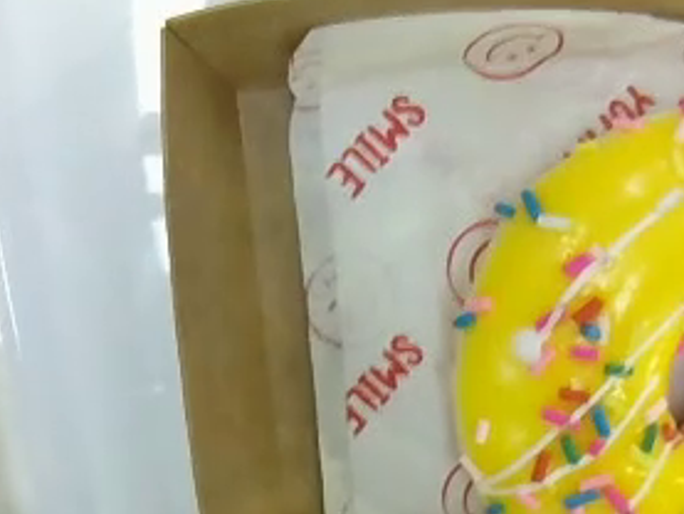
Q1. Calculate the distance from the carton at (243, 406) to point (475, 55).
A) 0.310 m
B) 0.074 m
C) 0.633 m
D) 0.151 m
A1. B) 0.074 m

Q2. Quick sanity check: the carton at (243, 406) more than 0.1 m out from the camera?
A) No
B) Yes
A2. B) Yes

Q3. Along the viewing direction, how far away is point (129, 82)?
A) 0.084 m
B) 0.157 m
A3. B) 0.157 m

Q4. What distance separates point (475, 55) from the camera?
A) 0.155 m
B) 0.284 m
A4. A) 0.155 m

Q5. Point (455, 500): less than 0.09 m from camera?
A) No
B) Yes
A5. A) No

